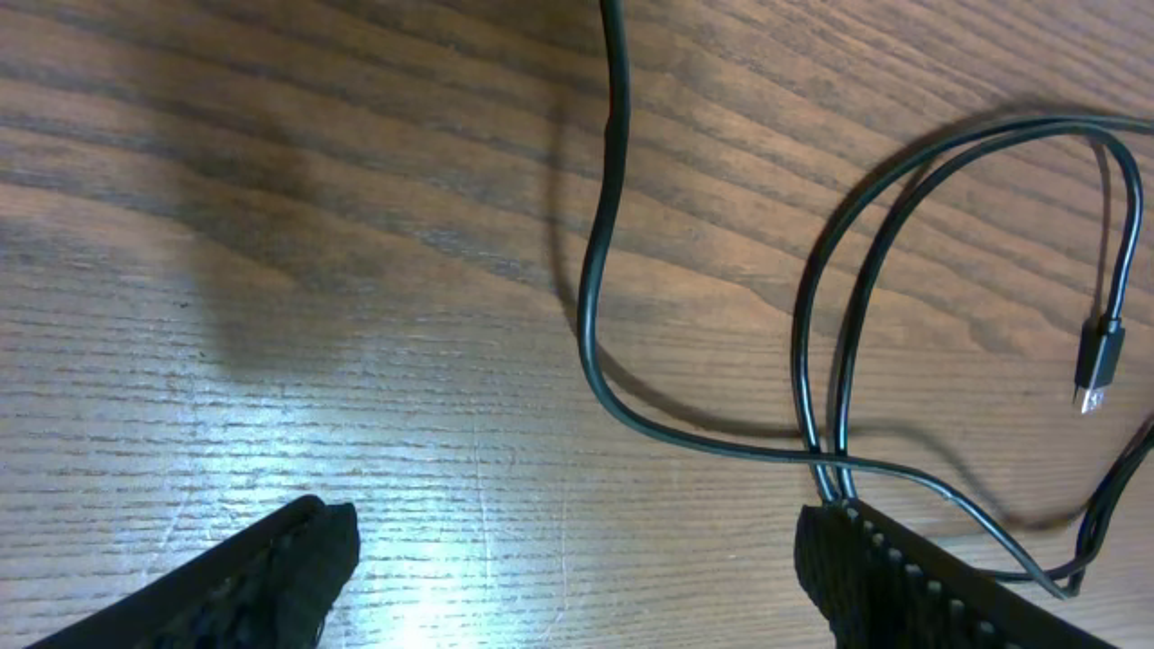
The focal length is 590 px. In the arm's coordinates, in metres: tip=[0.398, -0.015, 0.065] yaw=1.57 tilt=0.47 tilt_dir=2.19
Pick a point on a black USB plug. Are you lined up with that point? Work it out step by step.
Black USB plug: pixel (1104, 334)
Spot straight below the gripper: (476, 400)
Gap right in the picture ~ 0.278 m
Gap up in the picture ~ 0.001 m
Picture right, in the arm's axes = (cos(yaw), sin(yaw)) = (cos(1.57), sin(1.57)) = (0.001, 1.000)
Picture up, in the arm's axes = (-sin(yaw), cos(yaw)) = (-1.000, 0.001)
Move = gap right * picture right + gap up * picture up = 0.278 * (0.001, 1.000) + 0.001 * (-1.000, 0.001) = (-0.001, 0.278) m
Goal = tip + move = (0.398, -0.015) + (-0.001, 0.278) = (0.397, 0.263) m
Length of the move = sqrt((-0.001)**2 + 0.278**2) = 0.278 m
Lined up (within 0.02 m)? 0.278 >= 0.02, so no
